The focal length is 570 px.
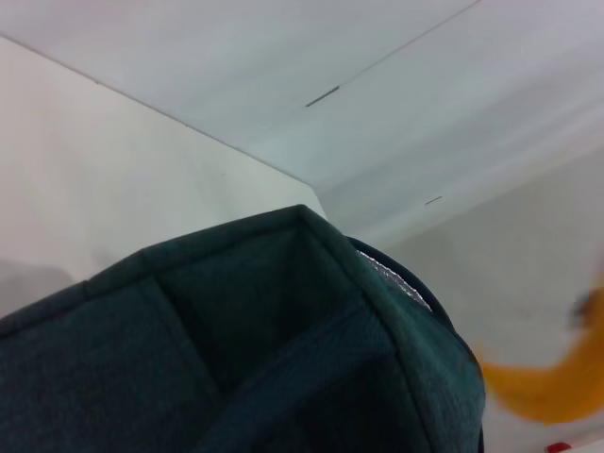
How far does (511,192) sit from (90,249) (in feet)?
4.39

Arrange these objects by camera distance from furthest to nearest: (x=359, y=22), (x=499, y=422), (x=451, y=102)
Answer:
(x=499, y=422)
(x=451, y=102)
(x=359, y=22)

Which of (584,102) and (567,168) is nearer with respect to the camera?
(584,102)

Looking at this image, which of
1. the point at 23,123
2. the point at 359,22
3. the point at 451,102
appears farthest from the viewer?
the point at 451,102

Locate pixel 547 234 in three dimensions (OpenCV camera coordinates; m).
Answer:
(0.654, 0.014, 1.506)

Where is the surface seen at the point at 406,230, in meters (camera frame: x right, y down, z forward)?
(0.280, 0.004, 1.459)

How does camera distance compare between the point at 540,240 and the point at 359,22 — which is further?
the point at 540,240

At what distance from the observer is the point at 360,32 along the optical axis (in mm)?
547

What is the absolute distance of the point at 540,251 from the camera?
151.3cm

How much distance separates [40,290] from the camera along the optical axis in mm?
336

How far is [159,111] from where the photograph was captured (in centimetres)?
55.9

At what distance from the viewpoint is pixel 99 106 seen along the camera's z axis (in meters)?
0.48

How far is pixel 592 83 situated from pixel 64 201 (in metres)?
0.86

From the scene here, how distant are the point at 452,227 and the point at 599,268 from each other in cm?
37.2

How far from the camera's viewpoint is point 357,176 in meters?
0.93

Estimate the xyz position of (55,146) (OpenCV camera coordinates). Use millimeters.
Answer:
(-169, -58, 408)

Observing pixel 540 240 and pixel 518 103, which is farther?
pixel 540 240

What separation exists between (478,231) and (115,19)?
130.1 centimetres

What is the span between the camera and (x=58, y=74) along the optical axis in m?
0.45

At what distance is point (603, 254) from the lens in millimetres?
1470

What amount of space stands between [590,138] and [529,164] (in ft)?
0.47

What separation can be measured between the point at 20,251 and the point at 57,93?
6.02 inches

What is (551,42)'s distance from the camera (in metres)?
0.73
